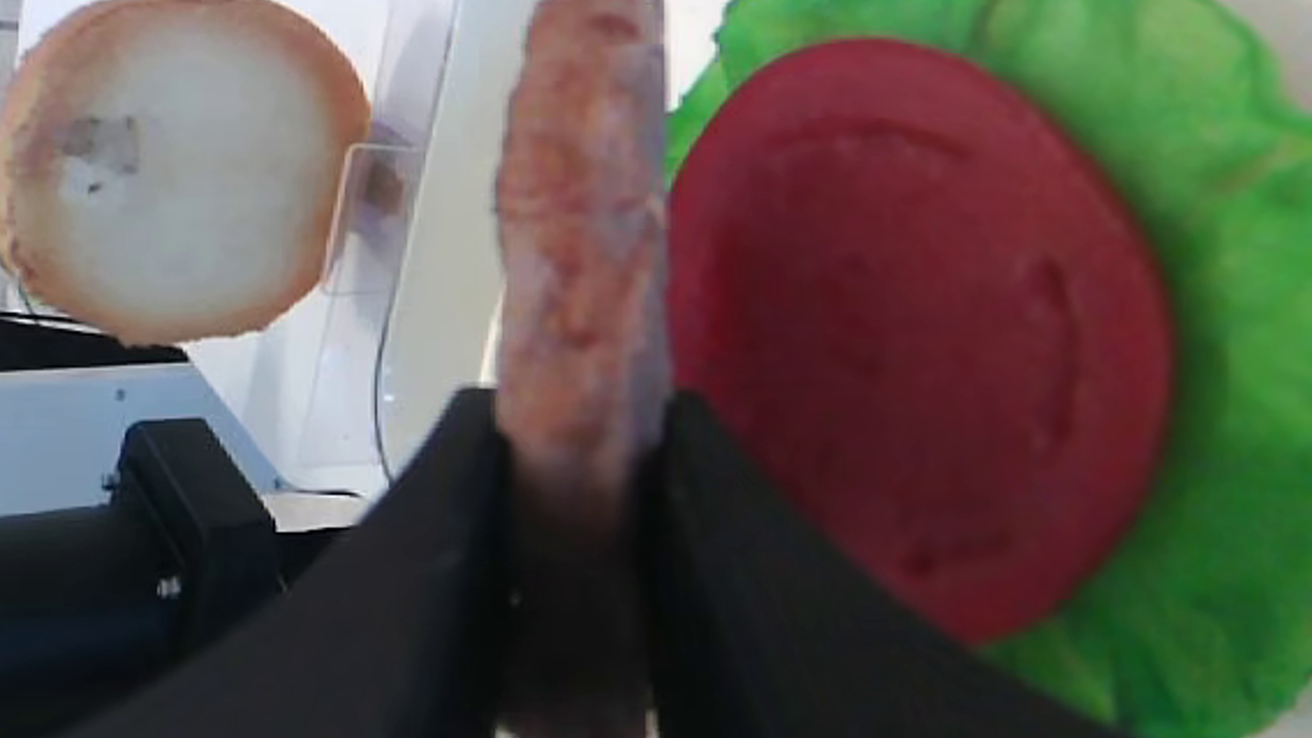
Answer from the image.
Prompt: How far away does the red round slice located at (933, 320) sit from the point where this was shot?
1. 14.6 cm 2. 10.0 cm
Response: 1.

